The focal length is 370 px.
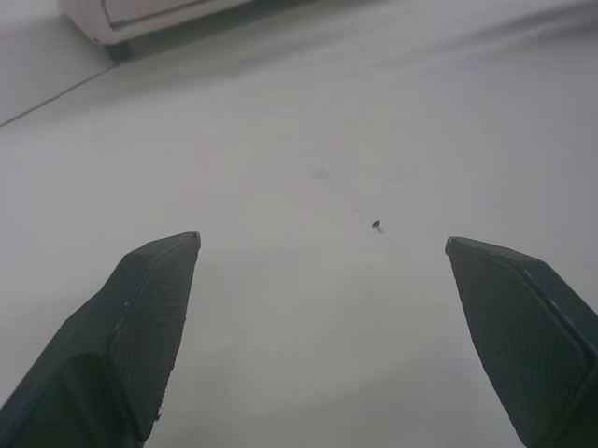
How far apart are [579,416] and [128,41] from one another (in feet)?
1.041

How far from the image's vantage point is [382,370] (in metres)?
0.099

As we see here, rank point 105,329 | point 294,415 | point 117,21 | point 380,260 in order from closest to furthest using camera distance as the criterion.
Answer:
1. point 105,329
2. point 294,415
3. point 380,260
4. point 117,21

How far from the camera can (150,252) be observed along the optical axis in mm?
76

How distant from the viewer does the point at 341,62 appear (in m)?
0.240

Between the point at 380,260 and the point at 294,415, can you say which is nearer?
the point at 294,415

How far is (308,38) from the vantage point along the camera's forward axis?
26.6 cm

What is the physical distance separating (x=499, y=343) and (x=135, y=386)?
7.1 cm

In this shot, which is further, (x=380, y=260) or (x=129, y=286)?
(x=380, y=260)

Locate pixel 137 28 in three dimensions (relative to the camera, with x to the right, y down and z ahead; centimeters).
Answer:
(-10.2, -12.5, 23.1)

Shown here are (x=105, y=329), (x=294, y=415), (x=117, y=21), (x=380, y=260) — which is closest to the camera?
(x=105, y=329)

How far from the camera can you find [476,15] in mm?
272

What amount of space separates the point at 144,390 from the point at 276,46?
25.1 cm

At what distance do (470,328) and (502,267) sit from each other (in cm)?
1.9

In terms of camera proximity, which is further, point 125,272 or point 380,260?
point 380,260

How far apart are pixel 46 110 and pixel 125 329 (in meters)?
0.222

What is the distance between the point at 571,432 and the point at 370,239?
0.088 metres

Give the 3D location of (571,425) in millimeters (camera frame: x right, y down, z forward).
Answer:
(44, 32, 59)

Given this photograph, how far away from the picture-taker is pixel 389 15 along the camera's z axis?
0.930 feet

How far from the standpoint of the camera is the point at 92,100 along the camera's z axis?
22.7 cm

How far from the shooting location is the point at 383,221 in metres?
0.146

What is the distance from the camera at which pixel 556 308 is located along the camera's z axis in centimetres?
6.3

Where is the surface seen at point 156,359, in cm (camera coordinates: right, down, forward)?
(-2.8, 2.6, 7.1)
